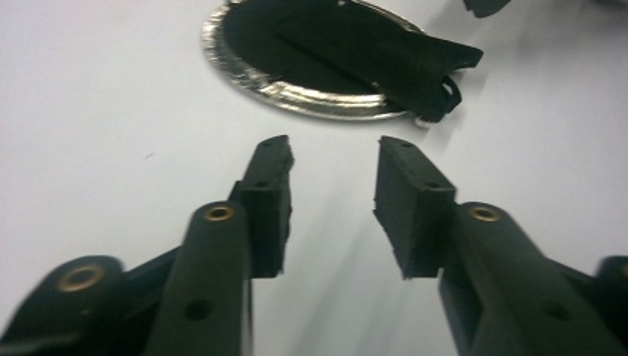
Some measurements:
> Estimate the camera's range to the point at <294, 285>. (in cm)
13.8 centimetres
> What's the distance from my viewpoint to the point at <409, 111>, in cm?
18.9 centimetres
> Ranking the point at <285, 111> and the point at <593, 30> by distance from the camera, which comes out farther?
the point at <593, 30>
> What is the Euclidean distance between the point at <593, 30> and the point at <285, 111>, in cm?
23.6 centimetres
> is the point at <188, 209> nearer to camera compared to the point at <411, 120>
Answer yes or no.
yes
